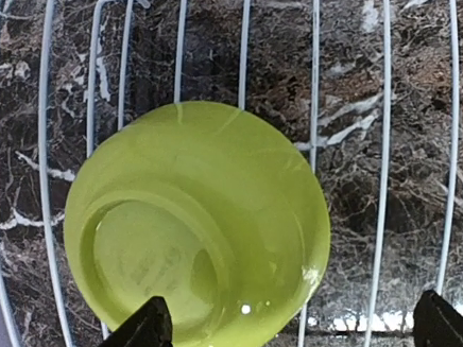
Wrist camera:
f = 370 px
Horizontally, the dish rack located at column 382, row 14 falls on this side of the gripper in the photo: right
Best lateral move for the gripper to line up with the lime-green bowl located at column 195, row 208: left.
versus the lime-green bowl located at column 195, row 208, the dish rack located at column 382, row 14 in camera depth: farther
the on-screen vertical direction for getting the dish rack located at column 382, row 14 to the lime-green bowl located at column 195, row 208 is down
